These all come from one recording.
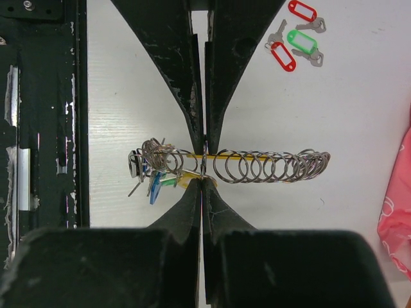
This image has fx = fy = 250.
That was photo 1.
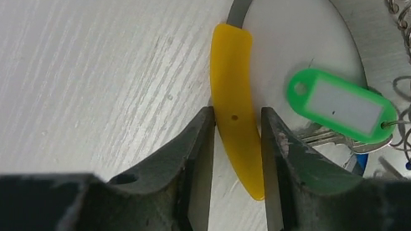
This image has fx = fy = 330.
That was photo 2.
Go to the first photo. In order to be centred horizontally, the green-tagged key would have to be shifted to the left.
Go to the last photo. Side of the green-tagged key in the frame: right.
